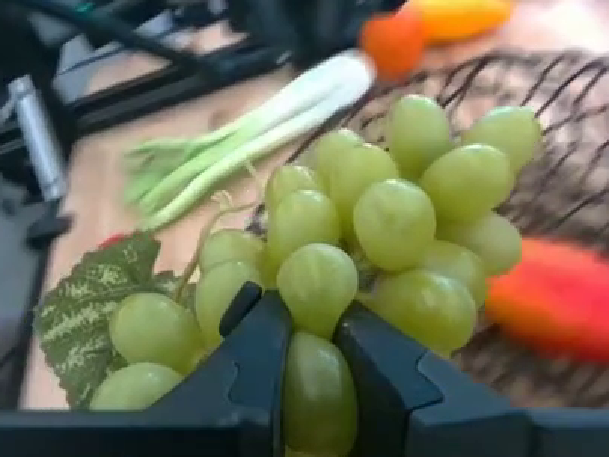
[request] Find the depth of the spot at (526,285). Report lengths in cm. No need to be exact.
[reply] Approx. 29 cm.
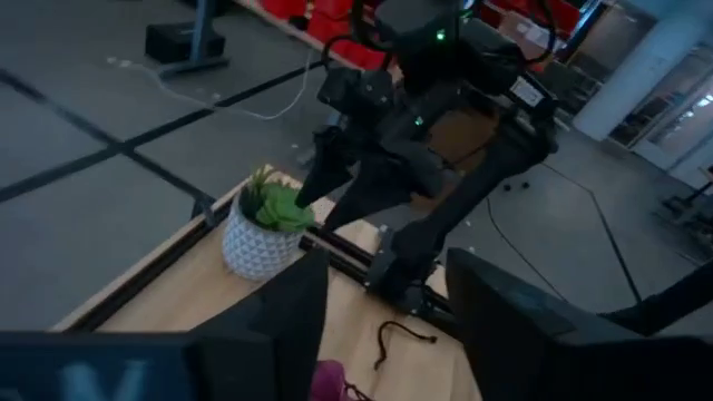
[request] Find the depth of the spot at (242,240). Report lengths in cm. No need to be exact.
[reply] Approx. 58 cm.
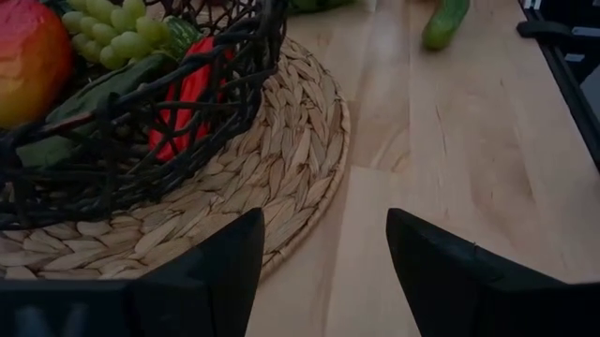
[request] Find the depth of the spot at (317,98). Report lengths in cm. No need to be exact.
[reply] Approx. 29 cm.
